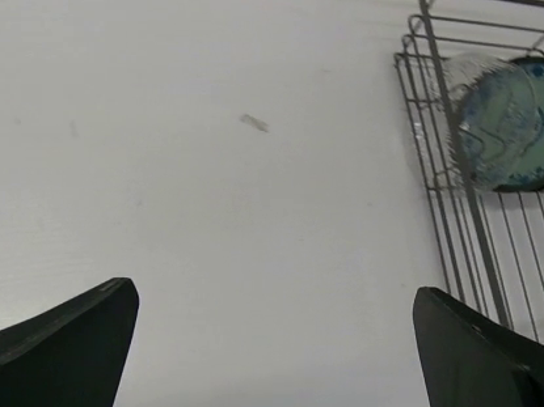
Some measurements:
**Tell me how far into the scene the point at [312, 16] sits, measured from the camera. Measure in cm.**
61.1

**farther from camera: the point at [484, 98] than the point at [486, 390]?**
yes

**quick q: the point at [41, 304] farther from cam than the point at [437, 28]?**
no

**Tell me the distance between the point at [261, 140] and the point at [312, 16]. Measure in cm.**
18.2

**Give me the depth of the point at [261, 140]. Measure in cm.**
53.3

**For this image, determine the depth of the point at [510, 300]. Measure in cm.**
56.5

